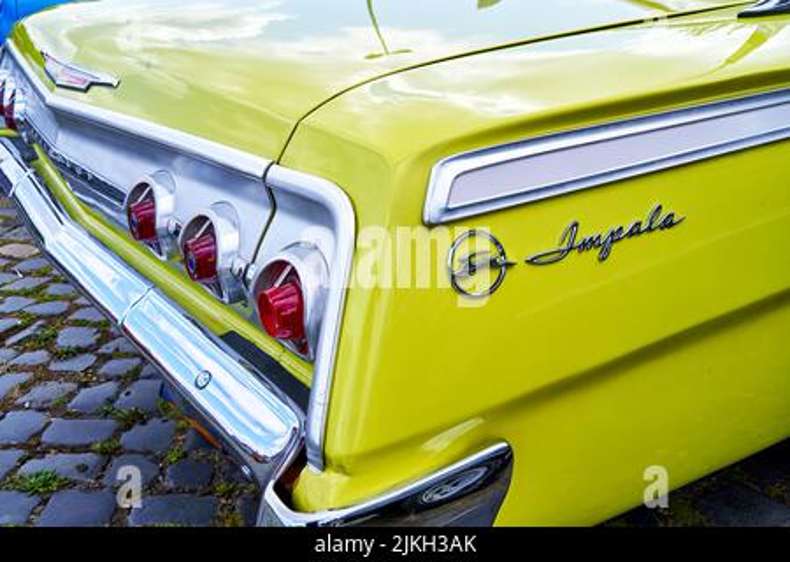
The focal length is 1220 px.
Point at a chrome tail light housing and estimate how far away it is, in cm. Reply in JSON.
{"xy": [292, 297], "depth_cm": 148.9}
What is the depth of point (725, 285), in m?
1.63
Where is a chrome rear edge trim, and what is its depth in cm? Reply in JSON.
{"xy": [332, 295], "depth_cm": 141.4}
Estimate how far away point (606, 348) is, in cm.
153.0
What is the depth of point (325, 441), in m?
1.41
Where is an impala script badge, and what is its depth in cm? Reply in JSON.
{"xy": [494, 264], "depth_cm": 141.9}
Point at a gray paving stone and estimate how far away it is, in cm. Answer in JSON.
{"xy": [174, 510], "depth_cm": 224.6}
